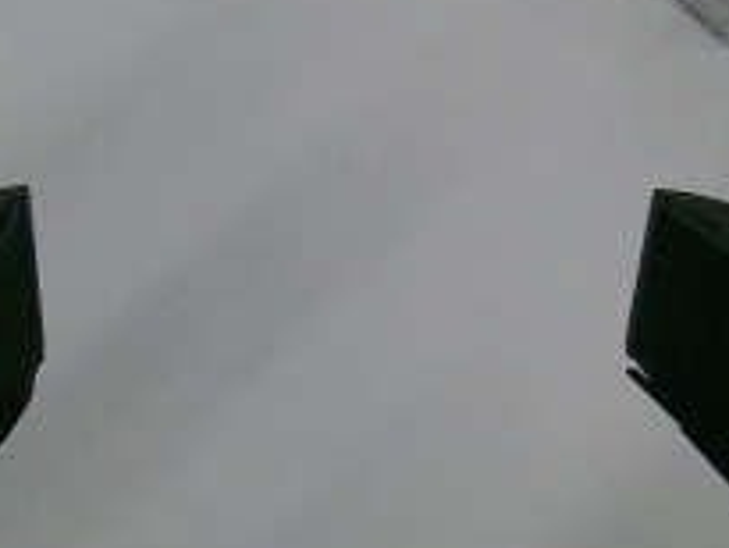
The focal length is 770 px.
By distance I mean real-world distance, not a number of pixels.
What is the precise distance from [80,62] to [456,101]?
13.4 centimetres

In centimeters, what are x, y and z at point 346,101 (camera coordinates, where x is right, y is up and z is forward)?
(-0.7, 6.1, 27.3)

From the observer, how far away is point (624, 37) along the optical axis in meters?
0.31

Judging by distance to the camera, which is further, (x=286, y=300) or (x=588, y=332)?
(x=588, y=332)

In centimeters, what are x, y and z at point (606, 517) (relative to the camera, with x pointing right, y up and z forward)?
(7.6, -7.7, 25.7)

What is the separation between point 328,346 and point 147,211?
0.241 ft

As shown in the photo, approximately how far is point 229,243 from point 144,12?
9.1 cm

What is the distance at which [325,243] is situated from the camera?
0.846ft

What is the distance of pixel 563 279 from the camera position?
27.4 cm

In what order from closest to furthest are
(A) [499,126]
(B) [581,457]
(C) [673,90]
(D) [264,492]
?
(D) [264,492] < (B) [581,457] < (A) [499,126] < (C) [673,90]

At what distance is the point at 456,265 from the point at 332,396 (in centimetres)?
6.2

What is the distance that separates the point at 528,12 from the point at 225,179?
137 millimetres

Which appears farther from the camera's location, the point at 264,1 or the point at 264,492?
the point at 264,1

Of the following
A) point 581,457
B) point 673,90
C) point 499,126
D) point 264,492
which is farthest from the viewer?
point 673,90

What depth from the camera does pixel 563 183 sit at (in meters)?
0.28

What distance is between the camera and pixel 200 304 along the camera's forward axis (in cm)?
24.3

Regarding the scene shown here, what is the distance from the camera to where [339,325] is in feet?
0.83

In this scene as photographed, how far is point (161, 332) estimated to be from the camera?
238mm

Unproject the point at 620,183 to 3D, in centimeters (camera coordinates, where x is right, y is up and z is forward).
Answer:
(9.2, 3.3, 28.9)

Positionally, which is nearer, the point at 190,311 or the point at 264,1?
the point at 190,311

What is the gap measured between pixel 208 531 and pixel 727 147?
0.766 feet

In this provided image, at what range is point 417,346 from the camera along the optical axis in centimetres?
25.6

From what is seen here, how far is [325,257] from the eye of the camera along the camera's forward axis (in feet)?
0.84
